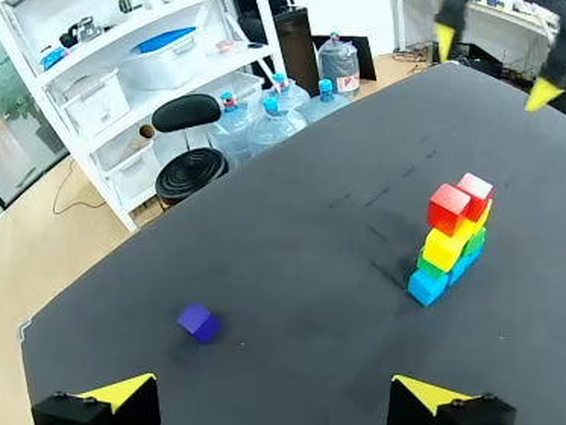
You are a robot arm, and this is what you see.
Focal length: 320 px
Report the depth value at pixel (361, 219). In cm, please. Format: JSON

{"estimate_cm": 40.8}

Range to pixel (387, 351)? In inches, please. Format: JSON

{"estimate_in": 11.2}

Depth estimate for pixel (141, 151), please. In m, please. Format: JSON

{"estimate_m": 1.396}

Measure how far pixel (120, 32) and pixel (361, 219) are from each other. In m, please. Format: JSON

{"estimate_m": 1.290}

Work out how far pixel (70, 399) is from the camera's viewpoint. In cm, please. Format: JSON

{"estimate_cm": 6.1}

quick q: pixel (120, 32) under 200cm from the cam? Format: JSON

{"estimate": true}

